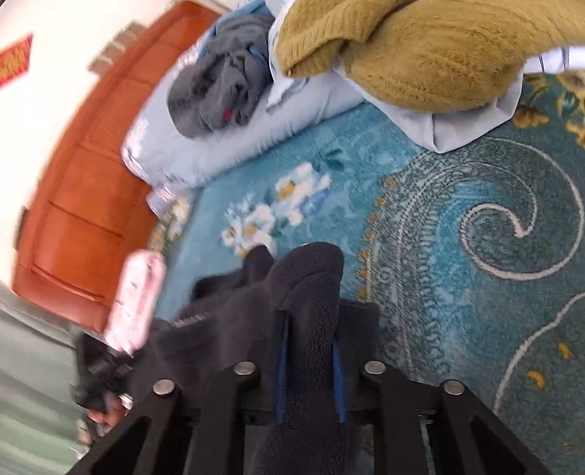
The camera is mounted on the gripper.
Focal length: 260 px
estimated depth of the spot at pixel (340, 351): 9 centimetres
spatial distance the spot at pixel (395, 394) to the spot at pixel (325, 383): 4 centimetres
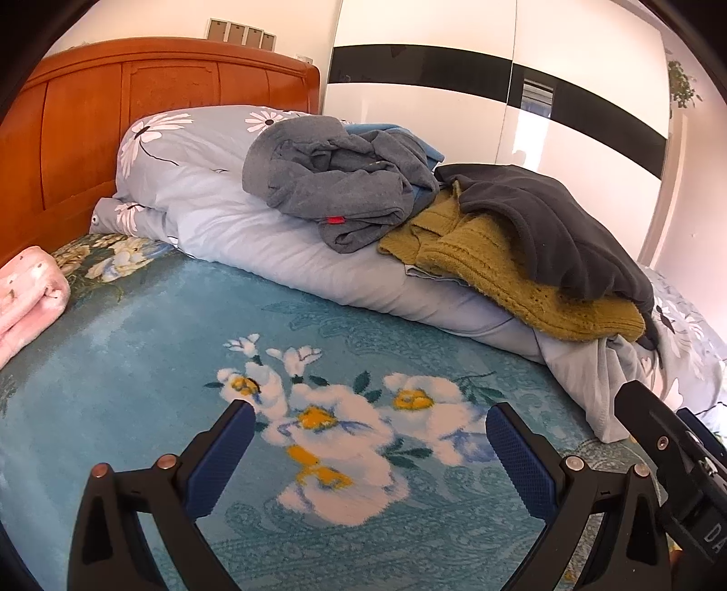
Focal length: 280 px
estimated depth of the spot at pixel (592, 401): 17 centimetres
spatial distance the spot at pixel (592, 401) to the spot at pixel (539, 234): 15 centimetres
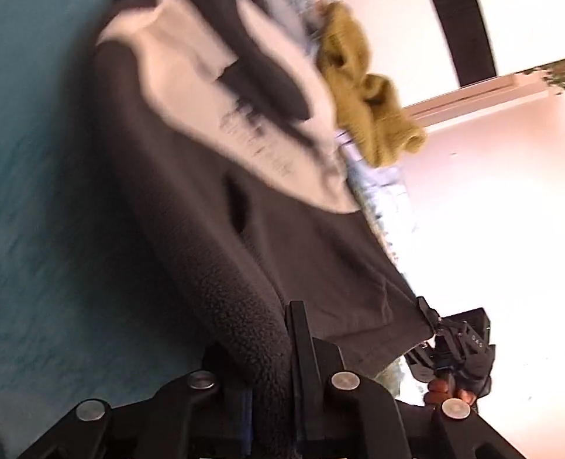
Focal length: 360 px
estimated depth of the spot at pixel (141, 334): 17 centimetres
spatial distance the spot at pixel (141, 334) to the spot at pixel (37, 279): 6 centimetres
